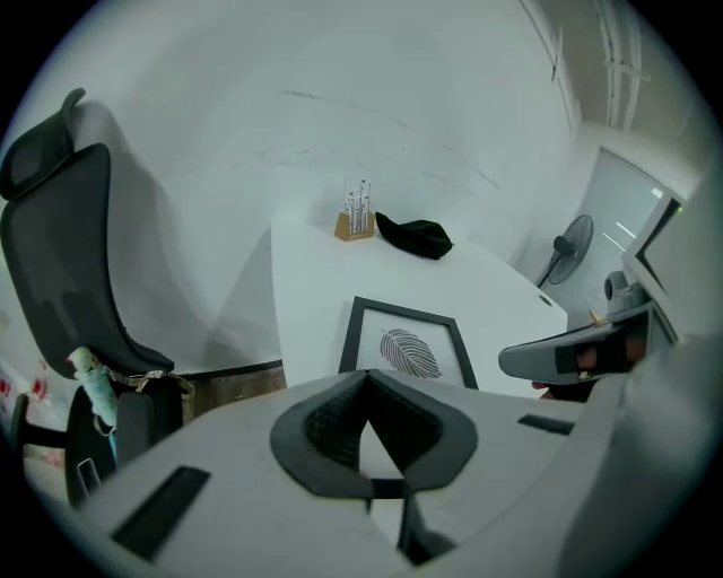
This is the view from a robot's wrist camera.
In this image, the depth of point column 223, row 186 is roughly twenty-nine centimetres.
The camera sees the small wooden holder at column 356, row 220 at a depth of forty centimetres.
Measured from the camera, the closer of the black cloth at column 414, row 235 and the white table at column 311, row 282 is the white table.
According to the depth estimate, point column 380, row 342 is nineteen centimetres from the camera.
